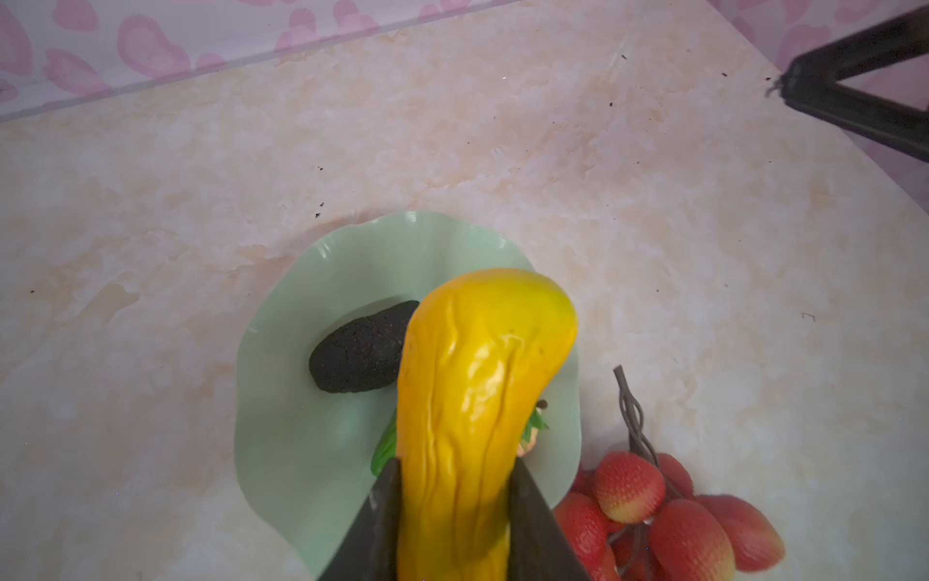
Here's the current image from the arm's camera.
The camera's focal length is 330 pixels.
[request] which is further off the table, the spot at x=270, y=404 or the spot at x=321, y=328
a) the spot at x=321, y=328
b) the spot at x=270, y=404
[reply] b
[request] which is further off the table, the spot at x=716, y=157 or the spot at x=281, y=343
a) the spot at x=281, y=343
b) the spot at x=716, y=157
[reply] a
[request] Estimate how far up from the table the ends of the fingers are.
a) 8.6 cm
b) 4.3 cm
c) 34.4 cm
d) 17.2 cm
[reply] d
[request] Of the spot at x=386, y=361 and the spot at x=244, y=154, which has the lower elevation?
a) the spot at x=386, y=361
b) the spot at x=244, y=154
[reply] b
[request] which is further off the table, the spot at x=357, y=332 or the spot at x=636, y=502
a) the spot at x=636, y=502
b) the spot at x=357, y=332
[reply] a
